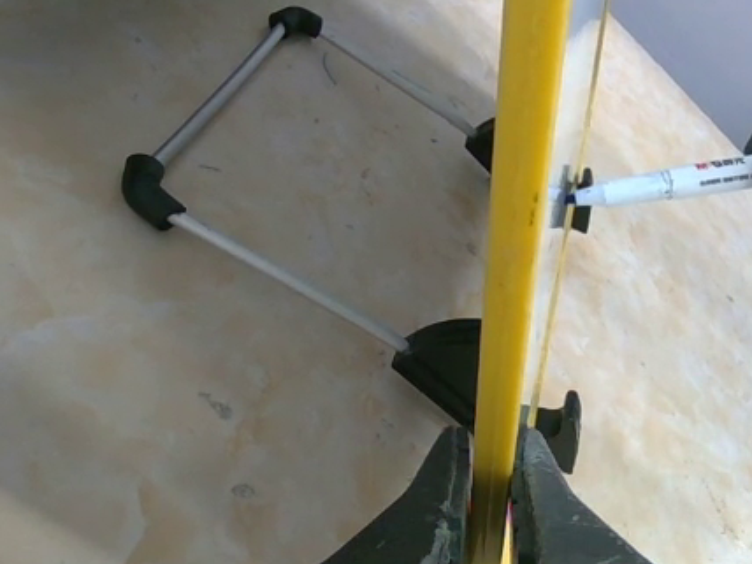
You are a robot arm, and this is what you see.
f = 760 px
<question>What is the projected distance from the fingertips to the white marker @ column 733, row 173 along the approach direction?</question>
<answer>107 mm.</answer>
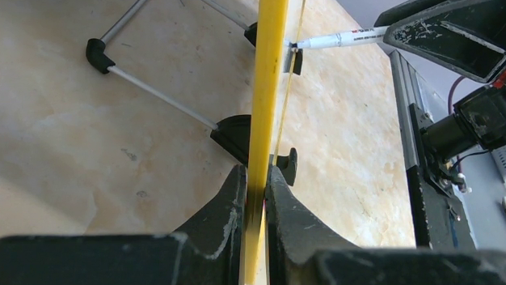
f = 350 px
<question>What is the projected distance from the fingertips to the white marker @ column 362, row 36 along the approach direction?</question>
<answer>117 mm.</answer>
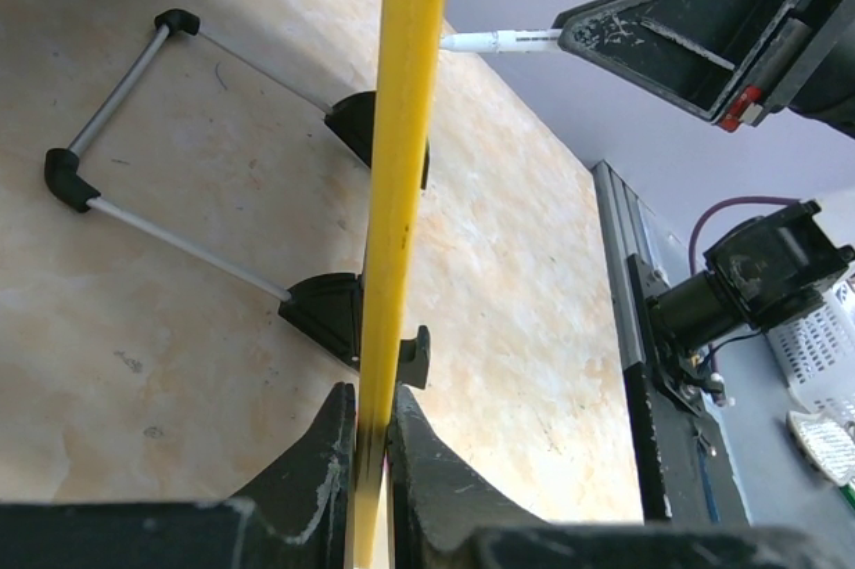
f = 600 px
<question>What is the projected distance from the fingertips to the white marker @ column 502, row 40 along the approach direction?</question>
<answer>200 mm.</answer>
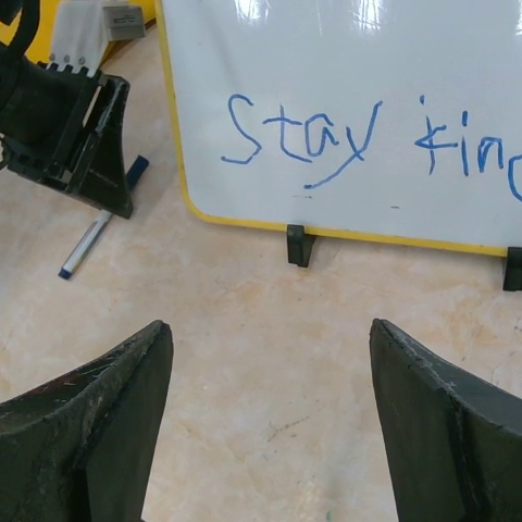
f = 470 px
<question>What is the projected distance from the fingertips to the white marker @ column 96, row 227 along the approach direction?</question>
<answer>227 mm.</answer>
